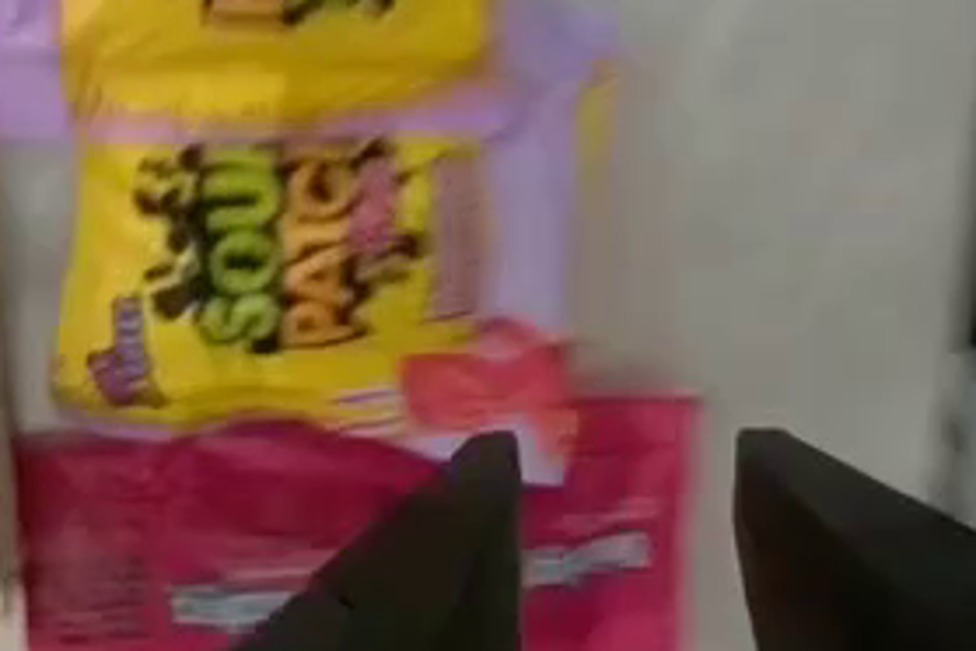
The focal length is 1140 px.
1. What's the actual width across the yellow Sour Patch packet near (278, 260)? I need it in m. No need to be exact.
0.04 m or so.
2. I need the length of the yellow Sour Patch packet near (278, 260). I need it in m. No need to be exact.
around 0.06 m
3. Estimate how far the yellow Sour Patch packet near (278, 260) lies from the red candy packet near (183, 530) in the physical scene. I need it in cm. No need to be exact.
Looks like 4 cm.
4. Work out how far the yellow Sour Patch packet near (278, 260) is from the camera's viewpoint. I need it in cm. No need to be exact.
The depth is 16 cm.
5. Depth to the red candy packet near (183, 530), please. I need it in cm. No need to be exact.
17 cm from the camera.
